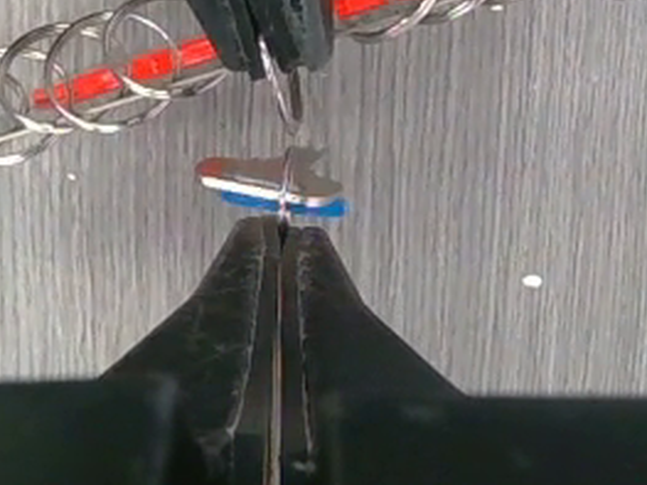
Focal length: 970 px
In camera coordinates, the spot at (52,171) has a depth of 0.252 m.
In camera coordinates, the spot at (89,262) has a depth of 0.260 m.
In camera coordinates, the spot at (261,146) has a depth of 0.260 m.
In camera coordinates, the spot at (146,129) has a depth of 0.253 m.
In camera coordinates, the spot at (552,267) has a depth of 0.286 m.
In camera coordinates, the spot at (372,131) has a depth of 0.265 m.
In camera coordinates, the spot at (340,274) has a depth of 0.119 m.
The spot at (52,171) and the spot at (146,129) sit about 0.027 m from each other.
